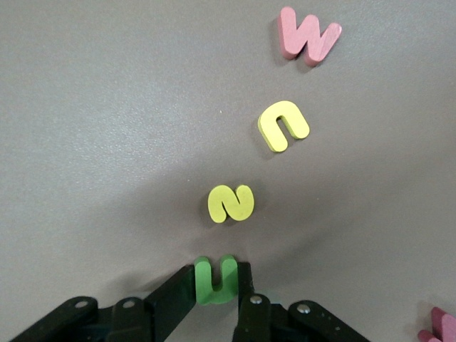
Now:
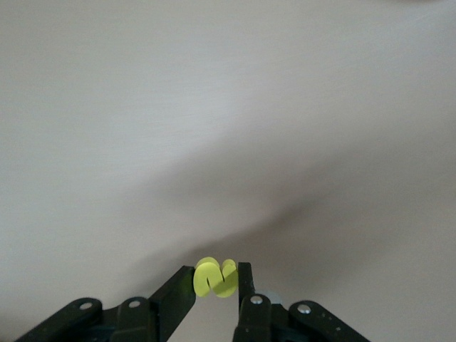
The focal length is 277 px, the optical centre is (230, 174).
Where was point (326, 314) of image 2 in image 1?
on the gripper
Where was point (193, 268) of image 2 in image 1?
on the gripper
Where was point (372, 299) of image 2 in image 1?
[114, 291]
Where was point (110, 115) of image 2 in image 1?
out of view
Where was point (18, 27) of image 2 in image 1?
out of view
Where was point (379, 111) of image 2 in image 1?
[115, 17]
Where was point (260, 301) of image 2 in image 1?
on the gripper
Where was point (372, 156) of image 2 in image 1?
[107, 79]
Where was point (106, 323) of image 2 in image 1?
on the gripper
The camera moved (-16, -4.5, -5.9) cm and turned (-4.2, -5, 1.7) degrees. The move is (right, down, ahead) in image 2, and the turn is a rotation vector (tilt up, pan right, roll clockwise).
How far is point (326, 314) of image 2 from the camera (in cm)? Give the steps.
Match in image 1: it moves with the camera, so can't triangulate
Estimated depth ≈ 10.6 cm
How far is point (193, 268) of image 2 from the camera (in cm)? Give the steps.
Match in image 1: it moves with the camera, so can't triangulate
Estimated depth ≈ 15.5 cm
